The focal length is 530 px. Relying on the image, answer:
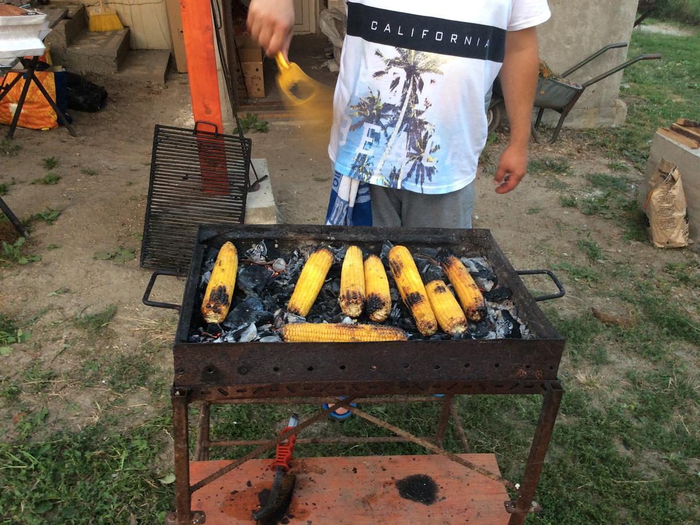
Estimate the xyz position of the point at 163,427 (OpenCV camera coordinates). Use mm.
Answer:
(-1036, 913, 2960)

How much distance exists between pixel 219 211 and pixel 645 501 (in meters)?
3.39

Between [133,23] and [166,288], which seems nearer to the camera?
[166,288]

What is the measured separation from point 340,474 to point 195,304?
1170 mm

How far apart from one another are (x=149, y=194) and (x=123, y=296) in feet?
2.70

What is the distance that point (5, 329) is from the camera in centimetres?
351

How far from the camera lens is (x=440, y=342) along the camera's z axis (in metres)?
1.62

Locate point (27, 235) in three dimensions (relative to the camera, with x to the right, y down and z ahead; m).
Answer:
(-2.71, -0.22, 4.49)

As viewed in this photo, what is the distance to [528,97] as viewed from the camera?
2489 mm

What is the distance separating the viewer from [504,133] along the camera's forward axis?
744cm

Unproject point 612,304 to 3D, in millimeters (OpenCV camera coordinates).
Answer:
(2124, 338, 4329)

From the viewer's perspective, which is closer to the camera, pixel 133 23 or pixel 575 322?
pixel 575 322

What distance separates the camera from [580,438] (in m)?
3.10

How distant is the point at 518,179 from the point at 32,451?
280cm

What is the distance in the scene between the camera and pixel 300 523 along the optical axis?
229 centimetres

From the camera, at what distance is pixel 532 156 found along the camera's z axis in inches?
277

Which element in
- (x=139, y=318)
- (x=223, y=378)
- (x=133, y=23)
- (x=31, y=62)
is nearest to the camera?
(x=223, y=378)

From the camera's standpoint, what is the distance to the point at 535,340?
163cm

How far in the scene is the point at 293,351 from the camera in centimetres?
158

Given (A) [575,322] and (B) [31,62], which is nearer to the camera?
(A) [575,322]

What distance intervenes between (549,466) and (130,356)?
102 inches

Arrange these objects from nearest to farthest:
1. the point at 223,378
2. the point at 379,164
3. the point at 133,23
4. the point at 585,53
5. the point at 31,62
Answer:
the point at 223,378, the point at 379,164, the point at 31,62, the point at 585,53, the point at 133,23

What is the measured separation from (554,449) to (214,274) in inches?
87.9
